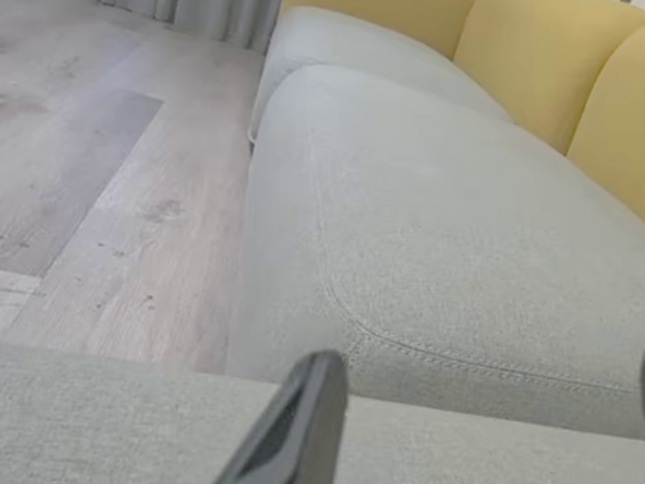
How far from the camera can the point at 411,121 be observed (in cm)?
110.1

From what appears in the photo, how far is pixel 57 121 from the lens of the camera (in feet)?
5.964

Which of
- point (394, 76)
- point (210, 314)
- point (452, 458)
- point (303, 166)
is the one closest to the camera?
point (452, 458)

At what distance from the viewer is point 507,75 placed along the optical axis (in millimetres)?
2030

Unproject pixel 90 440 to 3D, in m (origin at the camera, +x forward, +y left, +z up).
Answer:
(0.277, 0.080, -0.070)

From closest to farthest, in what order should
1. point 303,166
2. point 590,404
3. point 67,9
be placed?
1. point 590,404
2. point 303,166
3. point 67,9

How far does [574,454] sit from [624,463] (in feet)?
0.092

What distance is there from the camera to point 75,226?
1.338 metres

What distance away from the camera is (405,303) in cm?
54.6

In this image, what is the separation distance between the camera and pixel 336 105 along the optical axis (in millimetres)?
1119

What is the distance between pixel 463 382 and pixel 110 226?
98.0 cm

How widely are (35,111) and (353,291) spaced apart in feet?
4.781

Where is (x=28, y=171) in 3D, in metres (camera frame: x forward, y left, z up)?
(1.505, 0.519, 0.123)

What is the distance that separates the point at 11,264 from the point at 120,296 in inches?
6.01

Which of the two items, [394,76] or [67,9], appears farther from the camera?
[67,9]

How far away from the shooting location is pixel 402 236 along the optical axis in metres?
0.642

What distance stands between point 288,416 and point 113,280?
1141mm

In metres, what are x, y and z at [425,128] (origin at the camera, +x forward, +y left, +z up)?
(1.083, -0.149, 0.163)

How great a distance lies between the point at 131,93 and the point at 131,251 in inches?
40.16

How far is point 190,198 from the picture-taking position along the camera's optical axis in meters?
1.608

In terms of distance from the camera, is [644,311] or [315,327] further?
[644,311]

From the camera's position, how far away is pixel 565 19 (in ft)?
5.694
